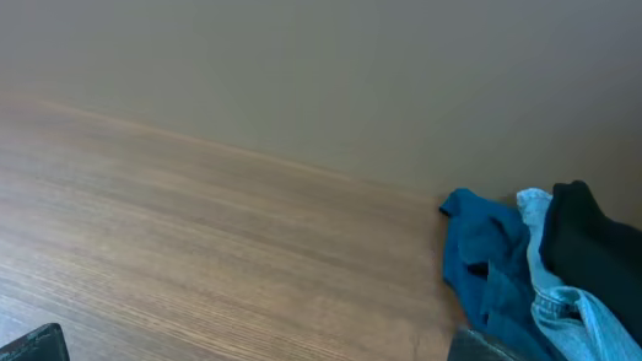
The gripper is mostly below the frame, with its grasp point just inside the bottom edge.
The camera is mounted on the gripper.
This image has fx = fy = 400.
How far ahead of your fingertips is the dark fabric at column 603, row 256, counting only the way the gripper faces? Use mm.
Approx. 254 millimetres.
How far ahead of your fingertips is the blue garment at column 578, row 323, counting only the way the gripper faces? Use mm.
Approx. 159 millimetres.
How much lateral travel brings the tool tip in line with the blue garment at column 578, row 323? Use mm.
Right: 231 millimetres.
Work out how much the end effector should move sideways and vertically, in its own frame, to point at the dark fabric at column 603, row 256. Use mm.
Right: 322 millimetres, down: 136 millimetres.
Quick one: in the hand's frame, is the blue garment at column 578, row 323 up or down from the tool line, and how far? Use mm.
Down: 134 millimetres.
